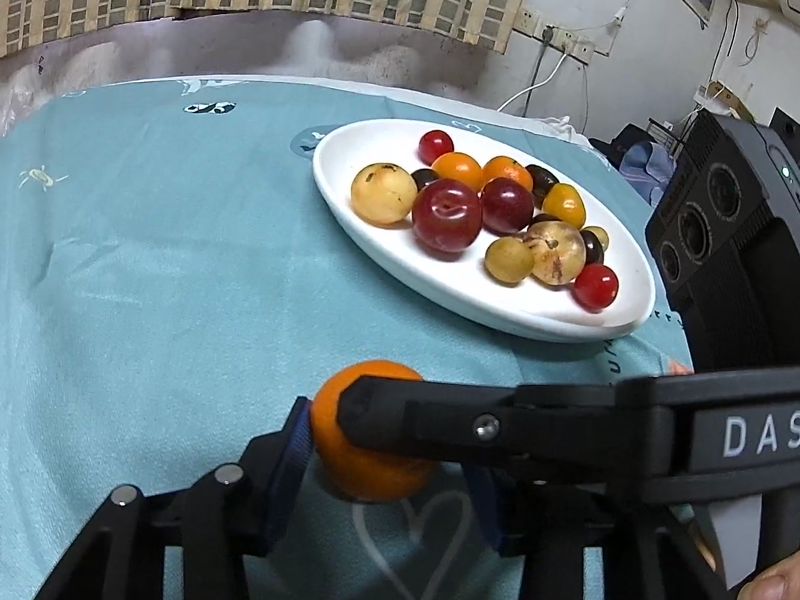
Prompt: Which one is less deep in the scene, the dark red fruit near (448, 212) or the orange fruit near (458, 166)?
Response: dark red fruit

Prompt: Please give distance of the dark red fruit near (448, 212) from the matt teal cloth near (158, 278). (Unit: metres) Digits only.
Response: 0.15

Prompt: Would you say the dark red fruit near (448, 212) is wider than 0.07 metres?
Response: No

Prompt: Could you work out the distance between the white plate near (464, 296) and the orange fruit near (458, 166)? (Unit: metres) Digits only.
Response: 0.13

